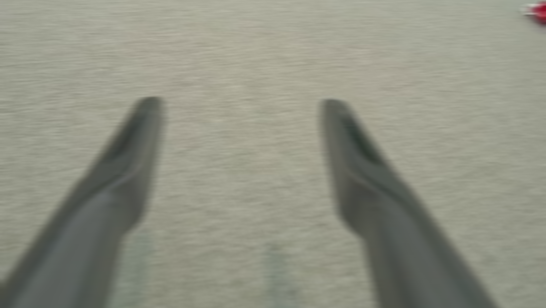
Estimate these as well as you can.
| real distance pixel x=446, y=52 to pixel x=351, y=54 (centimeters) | 8 |
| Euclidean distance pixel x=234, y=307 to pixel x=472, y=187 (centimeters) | 13 |
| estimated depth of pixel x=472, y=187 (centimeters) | 19 |
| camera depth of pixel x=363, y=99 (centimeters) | 22 |
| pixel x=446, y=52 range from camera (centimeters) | 29 |
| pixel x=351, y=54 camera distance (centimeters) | 25 |
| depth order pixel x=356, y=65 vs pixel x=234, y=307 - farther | pixel x=356, y=65 |
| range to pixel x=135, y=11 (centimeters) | 24 |
